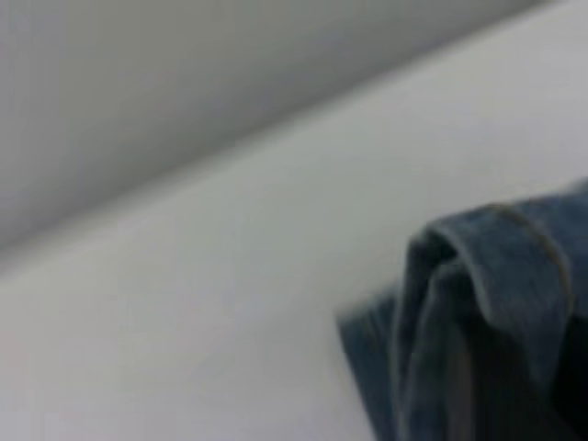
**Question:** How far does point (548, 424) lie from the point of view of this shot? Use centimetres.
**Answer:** 8.4 centimetres

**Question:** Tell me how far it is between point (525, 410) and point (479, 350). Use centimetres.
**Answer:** 1.9 centimetres

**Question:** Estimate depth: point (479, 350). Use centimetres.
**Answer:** 10.6 centimetres

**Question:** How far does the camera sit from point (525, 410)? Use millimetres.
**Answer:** 88 millimetres

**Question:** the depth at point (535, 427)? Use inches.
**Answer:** 3.3 inches

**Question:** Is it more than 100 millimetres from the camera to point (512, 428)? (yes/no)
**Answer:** no

